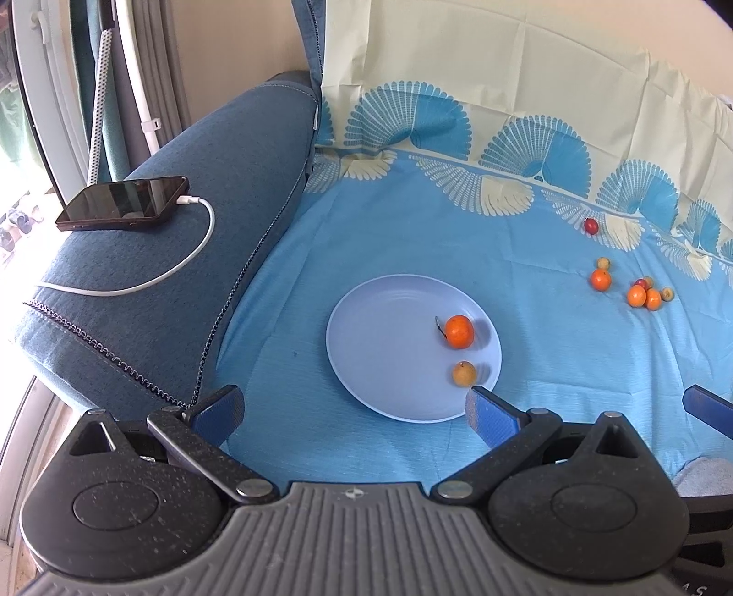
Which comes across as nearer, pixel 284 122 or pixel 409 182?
pixel 284 122

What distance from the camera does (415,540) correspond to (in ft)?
0.153

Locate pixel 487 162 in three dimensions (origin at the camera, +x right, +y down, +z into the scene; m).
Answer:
(0.270, -0.299, 0.625)

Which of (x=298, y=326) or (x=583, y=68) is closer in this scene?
(x=298, y=326)

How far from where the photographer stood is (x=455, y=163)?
622 mm

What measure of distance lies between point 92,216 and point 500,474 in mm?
377

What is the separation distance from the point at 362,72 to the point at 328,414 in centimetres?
59.0

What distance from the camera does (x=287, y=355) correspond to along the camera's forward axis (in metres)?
0.369

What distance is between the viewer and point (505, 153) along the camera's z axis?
0.603m

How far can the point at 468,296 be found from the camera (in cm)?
40.4

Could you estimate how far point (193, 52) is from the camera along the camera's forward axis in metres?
0.673

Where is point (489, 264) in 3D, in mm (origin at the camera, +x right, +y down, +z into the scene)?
(197, -64, 481)

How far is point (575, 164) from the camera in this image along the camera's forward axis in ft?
1.909

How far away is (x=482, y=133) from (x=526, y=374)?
1.589 ft

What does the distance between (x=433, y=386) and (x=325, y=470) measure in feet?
0.463

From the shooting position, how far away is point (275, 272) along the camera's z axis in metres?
0.438

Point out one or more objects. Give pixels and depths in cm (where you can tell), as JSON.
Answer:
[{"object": "smaller yellow-brown fruit", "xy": [464, 372], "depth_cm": 33.8}, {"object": "pale blue plate", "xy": [380, 339], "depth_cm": 38.1}, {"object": "blue cloth", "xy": [527, 275], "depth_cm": 46.9}, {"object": "mandarin", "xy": [459, 330], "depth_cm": 36.4}, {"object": "dark phone", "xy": [124, 202], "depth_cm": 27.2}, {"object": "white cable", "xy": [151, 280]}]

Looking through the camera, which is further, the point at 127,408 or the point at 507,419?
the point at 127,408
